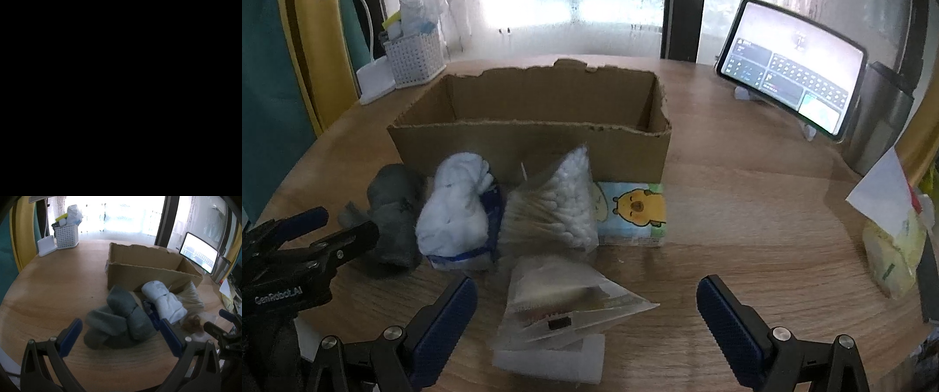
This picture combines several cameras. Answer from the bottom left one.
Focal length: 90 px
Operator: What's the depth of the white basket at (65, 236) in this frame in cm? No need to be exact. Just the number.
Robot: 30
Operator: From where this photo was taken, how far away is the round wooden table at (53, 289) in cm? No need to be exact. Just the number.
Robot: 18
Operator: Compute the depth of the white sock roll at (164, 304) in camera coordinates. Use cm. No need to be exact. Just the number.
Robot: 14
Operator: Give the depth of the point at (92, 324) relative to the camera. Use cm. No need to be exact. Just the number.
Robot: 12
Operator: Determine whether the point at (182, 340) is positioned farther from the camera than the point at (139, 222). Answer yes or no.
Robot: No
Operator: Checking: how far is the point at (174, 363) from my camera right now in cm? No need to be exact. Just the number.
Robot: 11
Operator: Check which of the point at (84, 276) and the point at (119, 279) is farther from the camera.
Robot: point at (84, 276)
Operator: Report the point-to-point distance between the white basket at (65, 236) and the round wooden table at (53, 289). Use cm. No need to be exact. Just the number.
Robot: 27
